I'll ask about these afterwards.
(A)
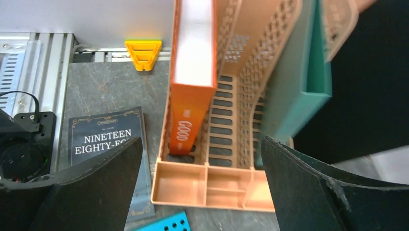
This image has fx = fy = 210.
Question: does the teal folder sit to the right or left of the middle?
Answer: right

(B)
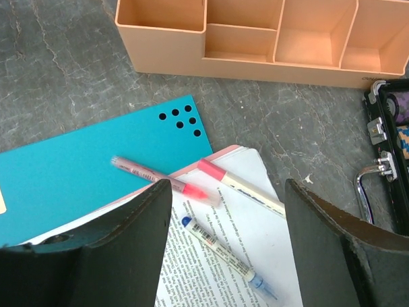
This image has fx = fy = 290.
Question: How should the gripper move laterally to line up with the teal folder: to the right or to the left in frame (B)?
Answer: left

